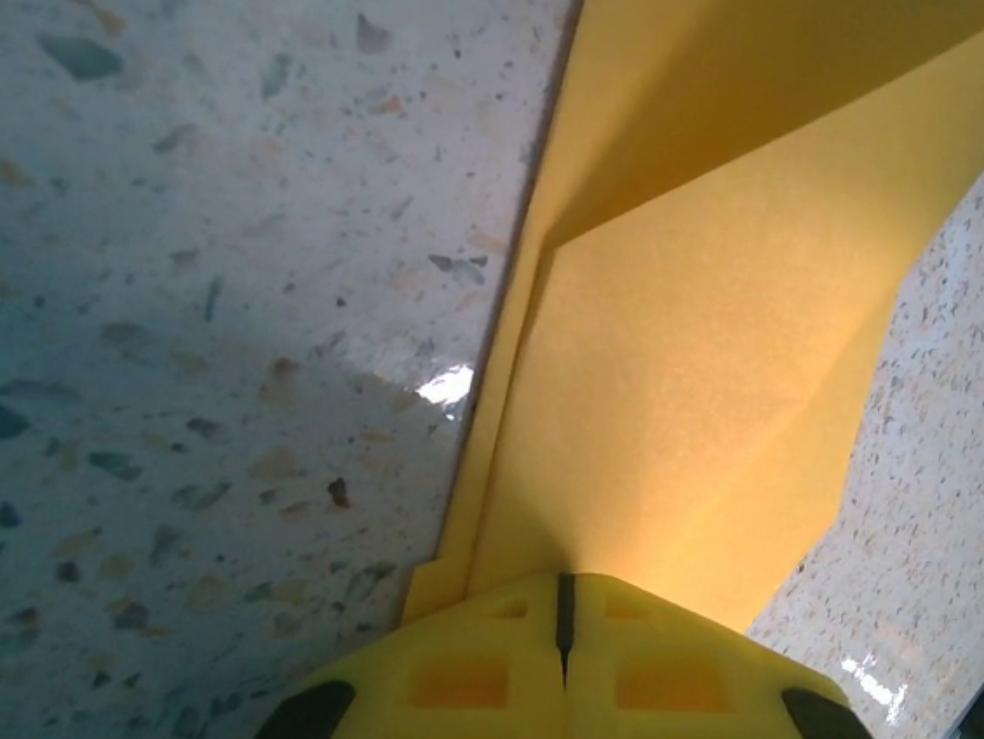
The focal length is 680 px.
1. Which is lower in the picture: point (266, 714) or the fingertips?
Point (266, 714).
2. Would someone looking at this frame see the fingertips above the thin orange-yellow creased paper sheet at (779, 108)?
No.
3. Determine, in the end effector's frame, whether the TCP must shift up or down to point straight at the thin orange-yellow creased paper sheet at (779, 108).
Up.
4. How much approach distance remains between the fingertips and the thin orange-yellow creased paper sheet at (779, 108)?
2.4 centimetres.
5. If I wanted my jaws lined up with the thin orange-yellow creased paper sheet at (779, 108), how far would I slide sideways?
Right: 2.7 centimetres.
